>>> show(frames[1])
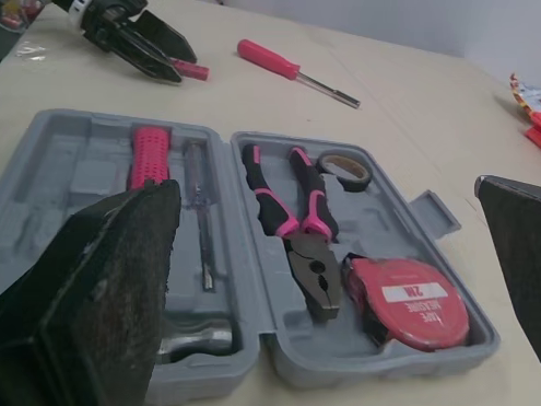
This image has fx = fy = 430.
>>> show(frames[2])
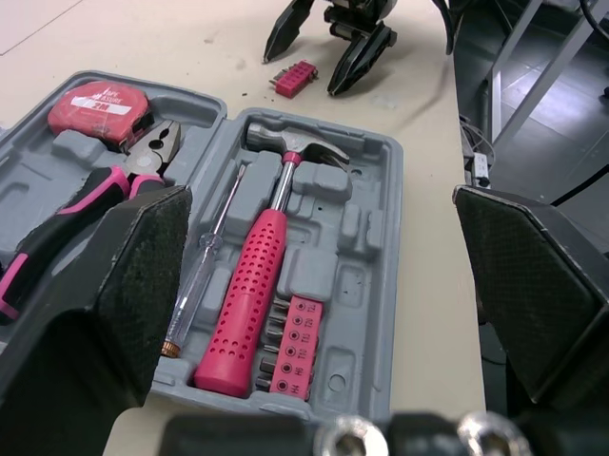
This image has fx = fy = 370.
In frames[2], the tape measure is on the left.
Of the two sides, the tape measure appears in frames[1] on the right.
